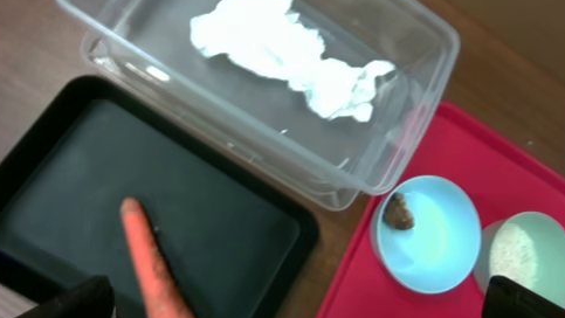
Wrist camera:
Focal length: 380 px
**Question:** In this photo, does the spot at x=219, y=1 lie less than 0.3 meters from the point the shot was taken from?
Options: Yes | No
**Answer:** No

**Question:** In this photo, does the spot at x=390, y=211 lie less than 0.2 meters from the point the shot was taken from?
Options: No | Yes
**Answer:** No

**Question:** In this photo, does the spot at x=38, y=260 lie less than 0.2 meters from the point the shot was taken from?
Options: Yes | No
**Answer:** No

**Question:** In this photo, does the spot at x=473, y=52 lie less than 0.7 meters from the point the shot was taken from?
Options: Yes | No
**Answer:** Yes

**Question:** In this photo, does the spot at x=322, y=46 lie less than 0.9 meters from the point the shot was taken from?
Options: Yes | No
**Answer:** Yes

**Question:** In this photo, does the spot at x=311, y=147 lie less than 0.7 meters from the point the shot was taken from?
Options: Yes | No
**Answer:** Yes

